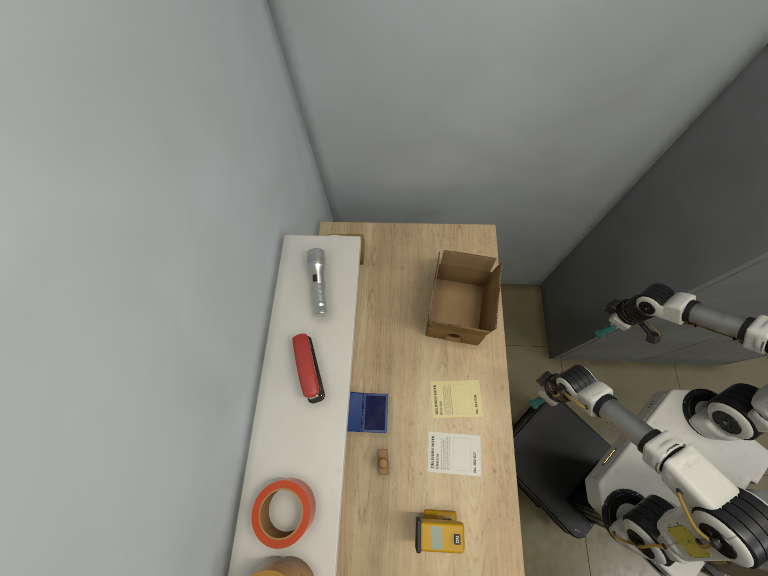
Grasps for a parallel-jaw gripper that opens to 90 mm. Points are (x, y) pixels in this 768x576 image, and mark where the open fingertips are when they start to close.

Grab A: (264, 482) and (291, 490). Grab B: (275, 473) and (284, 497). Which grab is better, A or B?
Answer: B

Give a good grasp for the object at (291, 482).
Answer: [[272, 474], [279, 502]]

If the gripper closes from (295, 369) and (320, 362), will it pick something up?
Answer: Yes

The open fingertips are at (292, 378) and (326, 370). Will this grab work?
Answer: Yes

